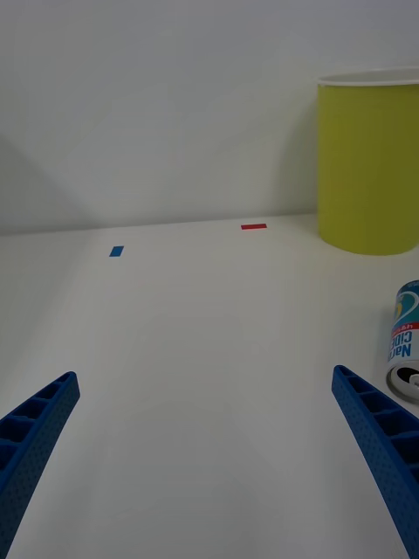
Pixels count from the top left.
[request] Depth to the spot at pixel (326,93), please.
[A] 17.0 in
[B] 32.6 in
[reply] A
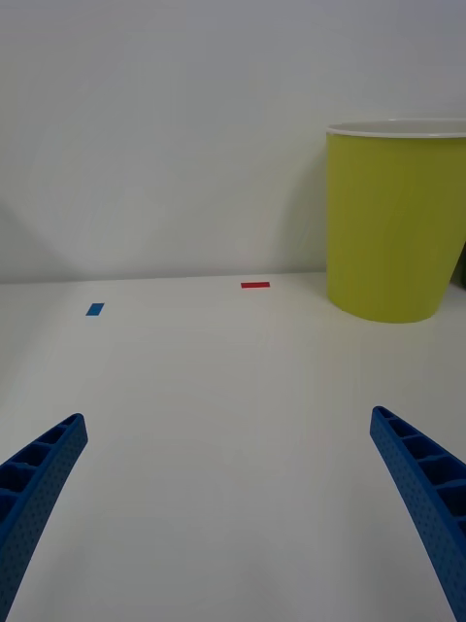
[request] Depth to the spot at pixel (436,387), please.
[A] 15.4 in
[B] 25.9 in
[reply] A
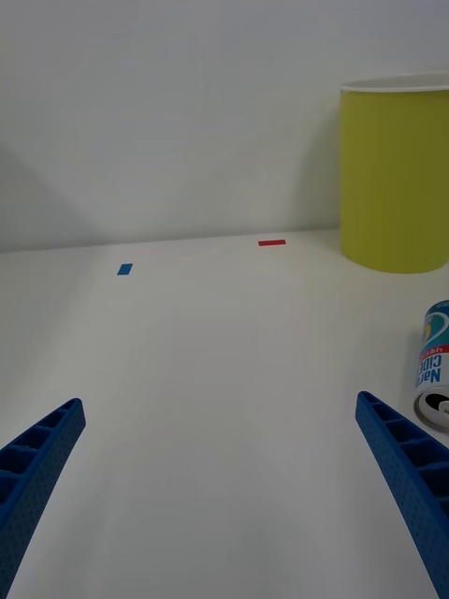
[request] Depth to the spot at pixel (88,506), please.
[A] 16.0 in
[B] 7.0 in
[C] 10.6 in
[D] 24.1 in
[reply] C
